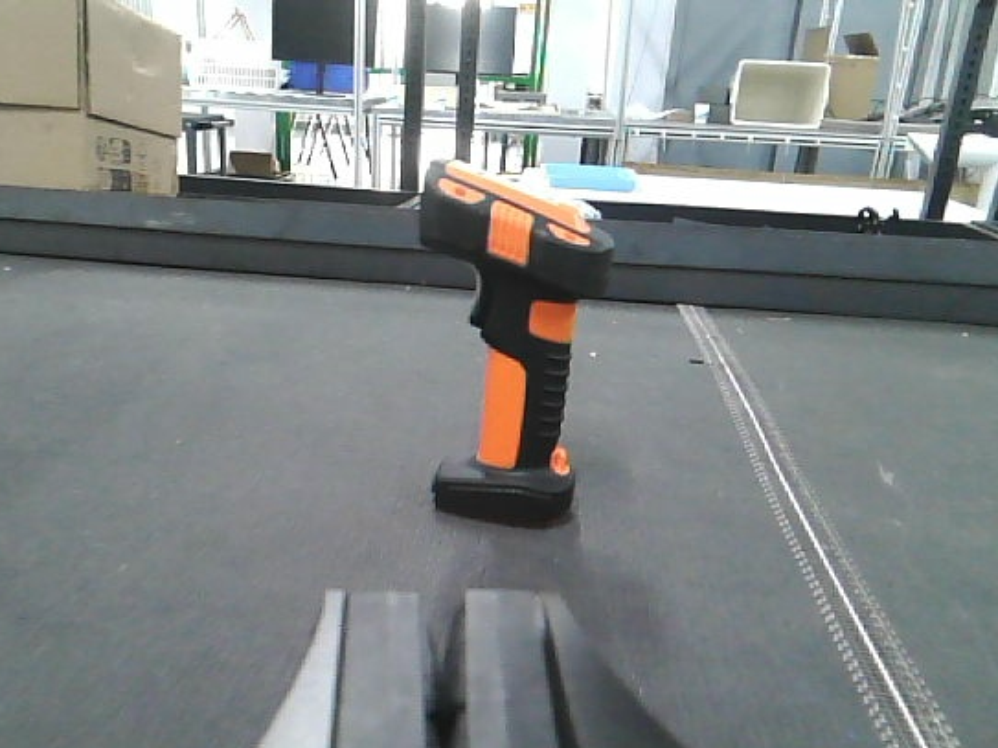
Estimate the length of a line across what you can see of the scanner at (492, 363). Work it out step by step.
True span: about 17.9 cm
Edges: (468, 514), (523, 182)
Span in pixels = sqrt((523 - 468)^2 + (514 - 182)^2) = 337 px
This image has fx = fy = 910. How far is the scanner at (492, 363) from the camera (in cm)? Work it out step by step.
Depth = focal length * true span / span in pixels = 910 * 17.9 / 337 = 48.3 cm
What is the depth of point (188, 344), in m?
0.780
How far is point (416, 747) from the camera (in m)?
0.090
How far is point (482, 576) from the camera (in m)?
0.448
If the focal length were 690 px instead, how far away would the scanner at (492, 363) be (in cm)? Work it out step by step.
Depth = focal length * true span / span in pixels = 690 * 17.9 / 337 = 36.6 cm
